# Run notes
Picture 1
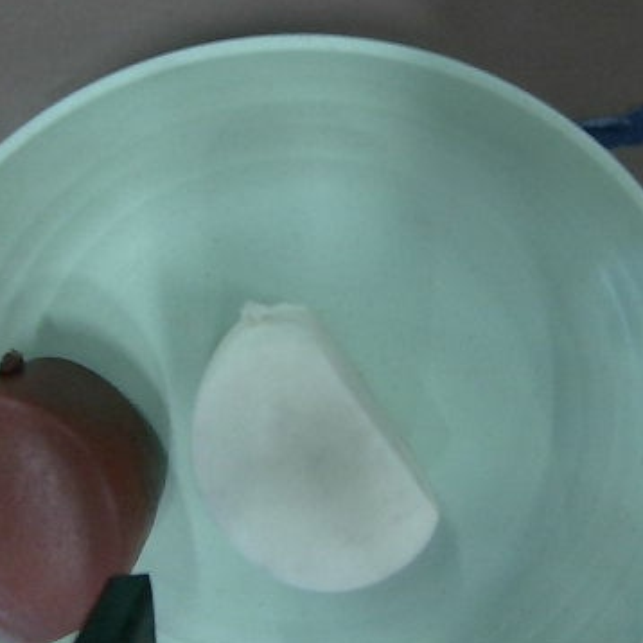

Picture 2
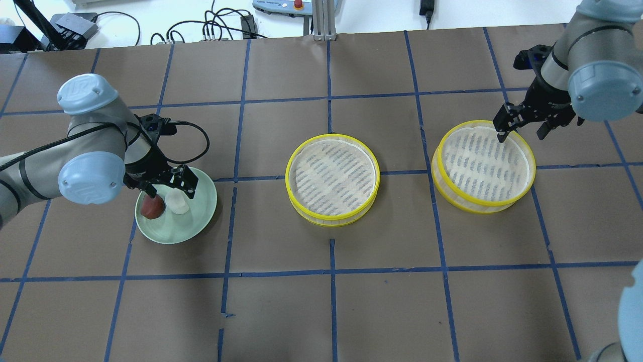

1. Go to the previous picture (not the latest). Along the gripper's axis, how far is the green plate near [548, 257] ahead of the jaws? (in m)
0.047
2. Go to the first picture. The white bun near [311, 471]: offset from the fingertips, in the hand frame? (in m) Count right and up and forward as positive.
(-0.018, 0.016, 0.026)
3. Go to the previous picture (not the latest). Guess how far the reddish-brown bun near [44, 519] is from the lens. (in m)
0.179
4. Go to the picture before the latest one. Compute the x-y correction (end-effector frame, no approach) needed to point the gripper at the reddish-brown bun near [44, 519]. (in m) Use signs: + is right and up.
(-0.075, 0.007)
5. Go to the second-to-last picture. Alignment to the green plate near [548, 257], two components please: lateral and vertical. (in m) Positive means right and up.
(0.038, 0.062)
